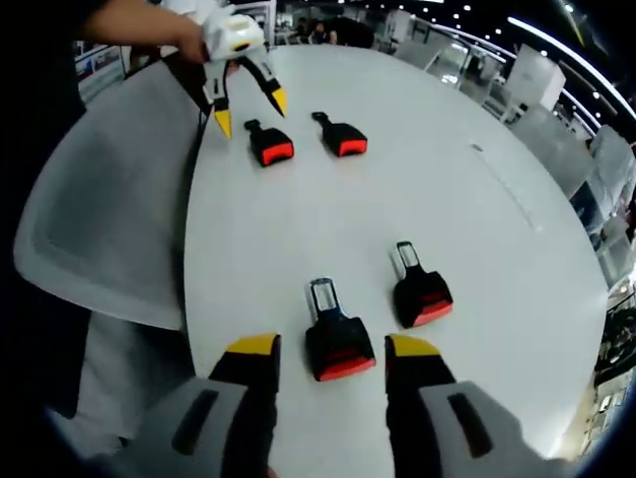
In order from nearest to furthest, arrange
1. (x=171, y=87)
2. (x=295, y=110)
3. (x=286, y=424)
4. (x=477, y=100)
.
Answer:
(x=286, y=424) < (x=171, y=87) < (x=295, y=110) < (x=477, y=100)

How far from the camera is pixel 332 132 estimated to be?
29.6 cm

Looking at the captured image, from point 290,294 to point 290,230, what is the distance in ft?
0.232

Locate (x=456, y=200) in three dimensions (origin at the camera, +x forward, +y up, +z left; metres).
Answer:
(0.276, 0.060, -0.213)

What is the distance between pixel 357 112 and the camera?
40.0 centimetres

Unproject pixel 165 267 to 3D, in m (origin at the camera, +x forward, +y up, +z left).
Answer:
(0.189, -0.030, 0.165)

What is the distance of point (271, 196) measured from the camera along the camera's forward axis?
25.4 cm

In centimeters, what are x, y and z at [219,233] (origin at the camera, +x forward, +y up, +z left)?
(22.2, 0.6, 11.0)

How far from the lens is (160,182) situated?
220mm

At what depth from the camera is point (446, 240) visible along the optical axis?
236 millimetres

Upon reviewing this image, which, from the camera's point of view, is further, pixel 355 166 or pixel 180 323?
pixel 355 166

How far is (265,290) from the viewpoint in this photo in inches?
7.60

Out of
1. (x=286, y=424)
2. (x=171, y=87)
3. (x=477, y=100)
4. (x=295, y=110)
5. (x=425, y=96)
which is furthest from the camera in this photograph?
(x=477, y=100)

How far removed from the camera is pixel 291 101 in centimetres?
41.4

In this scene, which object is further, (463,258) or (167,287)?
(463,258)

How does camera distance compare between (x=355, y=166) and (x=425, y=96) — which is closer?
(x=355, y=166)

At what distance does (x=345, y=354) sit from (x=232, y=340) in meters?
0.100

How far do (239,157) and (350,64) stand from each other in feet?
2.704

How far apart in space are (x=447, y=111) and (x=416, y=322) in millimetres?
687

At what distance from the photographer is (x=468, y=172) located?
325mm

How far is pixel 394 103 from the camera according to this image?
462mm

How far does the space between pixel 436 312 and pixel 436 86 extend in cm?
106.6

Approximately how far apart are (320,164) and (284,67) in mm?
667
